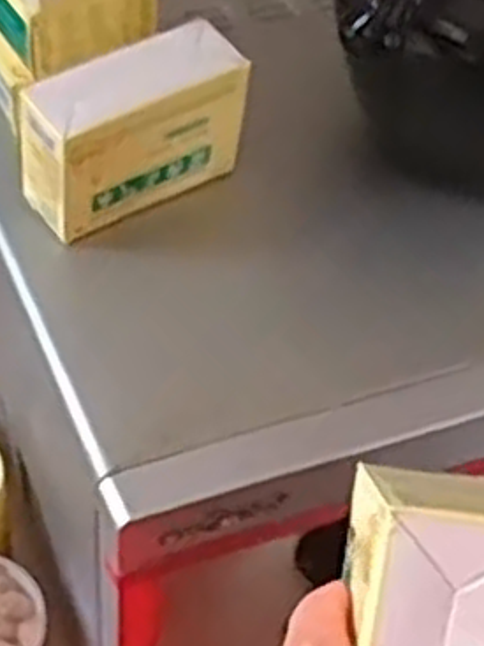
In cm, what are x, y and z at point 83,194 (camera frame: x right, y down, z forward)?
(-7.5, -6.0, 54.3)

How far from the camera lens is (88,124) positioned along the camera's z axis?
518 mm

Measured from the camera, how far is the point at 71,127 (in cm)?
51.6

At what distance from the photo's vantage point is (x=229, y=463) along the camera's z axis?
487 millimetres

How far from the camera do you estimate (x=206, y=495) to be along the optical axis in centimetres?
47.9

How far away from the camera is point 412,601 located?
27.6 centimetres

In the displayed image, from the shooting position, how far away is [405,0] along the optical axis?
52.6 centimetres

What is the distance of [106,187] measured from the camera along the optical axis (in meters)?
0.545

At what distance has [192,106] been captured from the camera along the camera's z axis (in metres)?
0.552

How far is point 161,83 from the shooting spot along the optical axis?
541 mm
